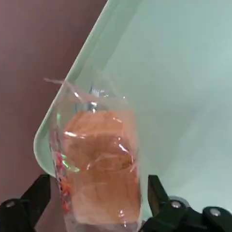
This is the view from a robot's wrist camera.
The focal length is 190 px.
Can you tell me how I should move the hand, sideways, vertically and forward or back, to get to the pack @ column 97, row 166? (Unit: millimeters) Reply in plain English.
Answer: Expressed in the hand's own frame, the displacement to the pack @ column 97, row 166 is 0 mm to the left, 20 mm up and 22 mm back.
